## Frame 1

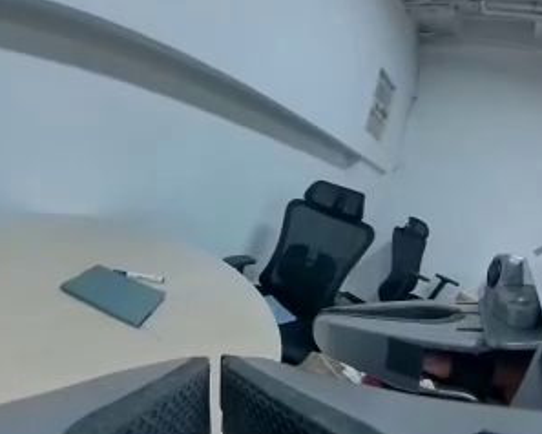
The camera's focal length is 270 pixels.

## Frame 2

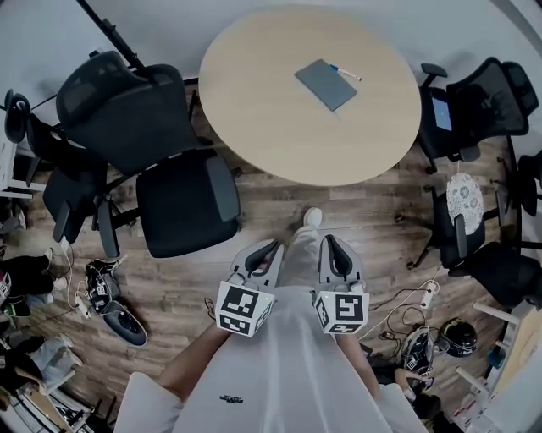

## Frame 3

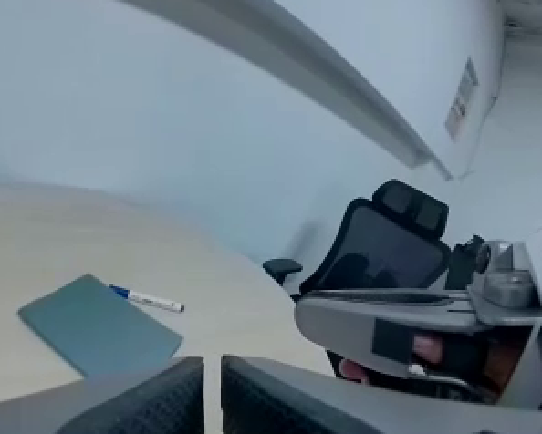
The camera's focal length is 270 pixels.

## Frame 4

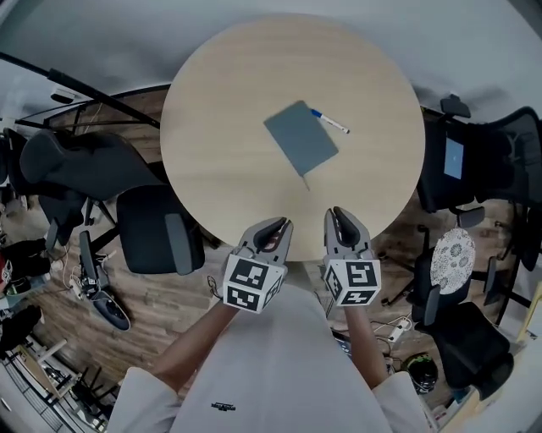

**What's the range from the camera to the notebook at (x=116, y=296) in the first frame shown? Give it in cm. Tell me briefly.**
Depth: 57.0 cm.

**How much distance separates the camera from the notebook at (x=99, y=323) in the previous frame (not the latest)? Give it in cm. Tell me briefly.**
35.7 cm from the camera.

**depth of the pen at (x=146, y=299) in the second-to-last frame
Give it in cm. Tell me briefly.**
Somewhere near 46.3 cm.

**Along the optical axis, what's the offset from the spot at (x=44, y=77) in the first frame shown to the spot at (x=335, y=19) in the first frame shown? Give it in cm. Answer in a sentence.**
I'd say 88.2 cm.

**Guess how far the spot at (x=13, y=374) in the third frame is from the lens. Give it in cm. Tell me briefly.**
22.0 cm, roughly.

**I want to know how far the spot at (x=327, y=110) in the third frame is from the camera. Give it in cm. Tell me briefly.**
Maybe 127.5 cm.

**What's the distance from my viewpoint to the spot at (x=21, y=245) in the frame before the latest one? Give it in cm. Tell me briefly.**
Roughly 41.4 cm from the viewpoint.

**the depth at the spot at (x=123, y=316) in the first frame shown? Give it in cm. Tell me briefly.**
Roughly 52.1 cm.

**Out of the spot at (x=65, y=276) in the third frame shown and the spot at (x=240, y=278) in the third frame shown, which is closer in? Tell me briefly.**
the spot at (x=65, y=276) in the third frame shown

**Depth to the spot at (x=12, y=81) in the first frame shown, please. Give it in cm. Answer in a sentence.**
The camera is 62.9 cm from the spot at (x=12, y=81) in the first frame shown.

